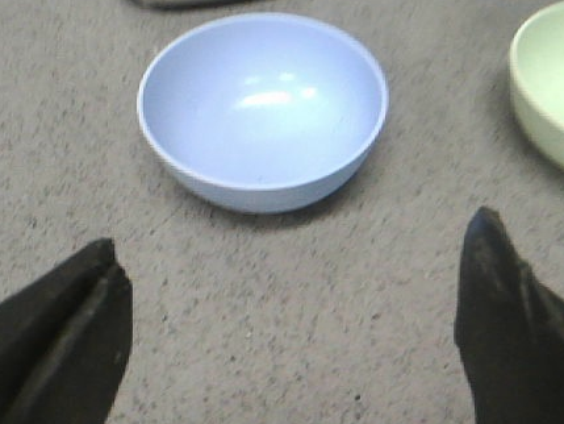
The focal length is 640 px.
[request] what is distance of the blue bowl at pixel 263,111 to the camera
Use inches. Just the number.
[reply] 15.4
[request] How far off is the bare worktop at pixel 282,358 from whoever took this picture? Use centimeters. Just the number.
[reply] 30.3
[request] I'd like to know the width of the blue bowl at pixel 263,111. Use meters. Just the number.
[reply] 0.127
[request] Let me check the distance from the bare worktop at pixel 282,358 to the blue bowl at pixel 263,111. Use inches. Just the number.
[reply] 5.9
